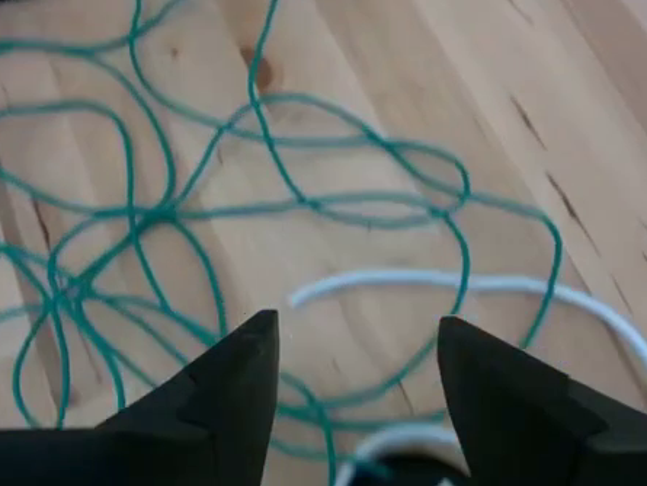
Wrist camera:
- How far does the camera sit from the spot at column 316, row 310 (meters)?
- roughly 0.194 meters
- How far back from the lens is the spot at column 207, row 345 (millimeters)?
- roughly 192 millimeters
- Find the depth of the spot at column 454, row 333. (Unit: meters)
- roughly 0.095 meters
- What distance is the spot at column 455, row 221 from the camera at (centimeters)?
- roughly 20.1 centimeters
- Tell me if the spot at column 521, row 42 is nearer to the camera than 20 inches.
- yes
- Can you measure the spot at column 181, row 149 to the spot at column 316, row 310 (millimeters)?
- roughly 96 millimeters
